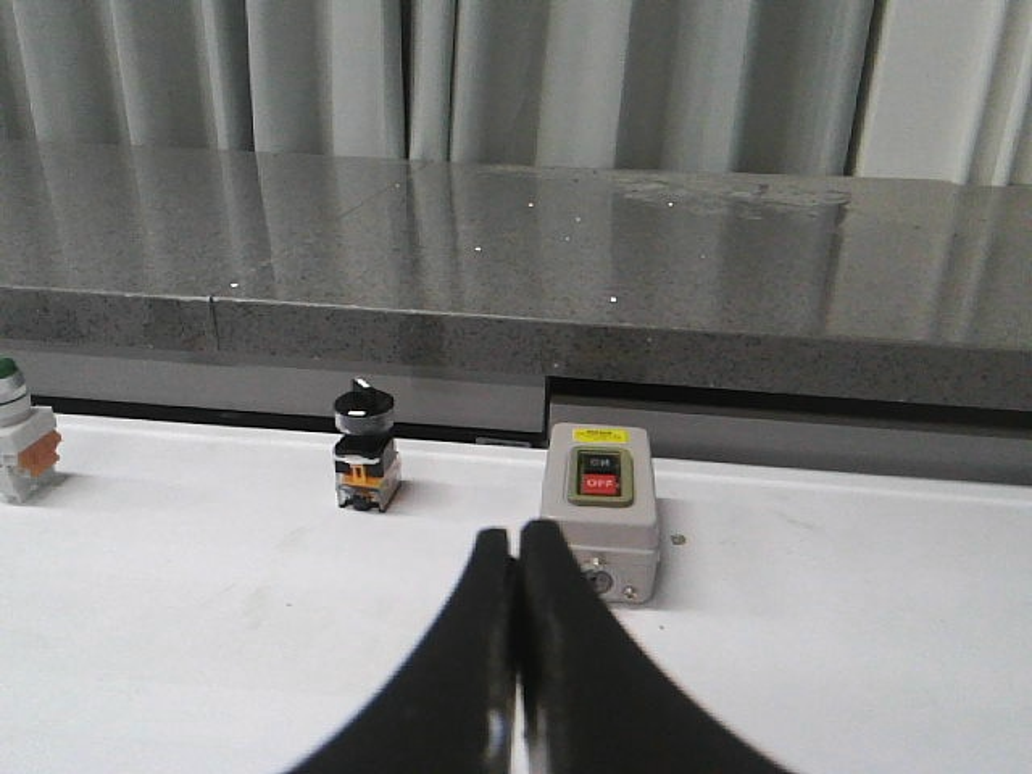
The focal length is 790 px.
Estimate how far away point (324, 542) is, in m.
0.44
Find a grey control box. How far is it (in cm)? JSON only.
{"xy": [600, 487], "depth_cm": 39.7}
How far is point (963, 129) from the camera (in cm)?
95.6
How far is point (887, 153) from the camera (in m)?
1.00
